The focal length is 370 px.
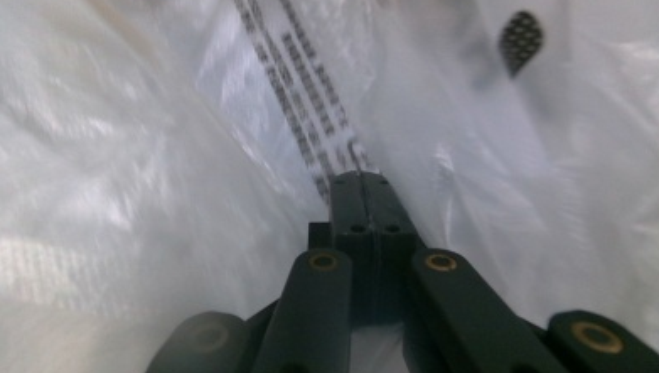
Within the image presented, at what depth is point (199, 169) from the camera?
4.54 inches

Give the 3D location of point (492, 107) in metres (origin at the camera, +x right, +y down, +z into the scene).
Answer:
(0.054, -0.026, 0.122)

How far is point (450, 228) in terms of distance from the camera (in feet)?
0.380

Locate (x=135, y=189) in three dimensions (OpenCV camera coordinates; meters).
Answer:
(-0.068, 0.001, 0.128)

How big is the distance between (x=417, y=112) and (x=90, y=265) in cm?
12.2

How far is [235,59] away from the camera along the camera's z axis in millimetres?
137

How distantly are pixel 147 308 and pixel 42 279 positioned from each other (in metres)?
0.044

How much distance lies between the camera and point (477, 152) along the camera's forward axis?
0.393ft

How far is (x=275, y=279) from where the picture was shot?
0.104m

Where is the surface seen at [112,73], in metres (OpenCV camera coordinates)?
(-0.080, -0.042, 0.133)

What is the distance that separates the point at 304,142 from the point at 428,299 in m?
0.071

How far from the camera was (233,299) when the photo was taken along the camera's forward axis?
4.07 inches

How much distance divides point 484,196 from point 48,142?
0.148 meters

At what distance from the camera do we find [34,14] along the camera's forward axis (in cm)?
13.3

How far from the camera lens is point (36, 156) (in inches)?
4.74

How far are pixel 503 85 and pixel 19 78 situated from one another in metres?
0.167

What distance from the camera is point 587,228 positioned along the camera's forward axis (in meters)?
0.114

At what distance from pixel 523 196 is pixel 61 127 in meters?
0.159
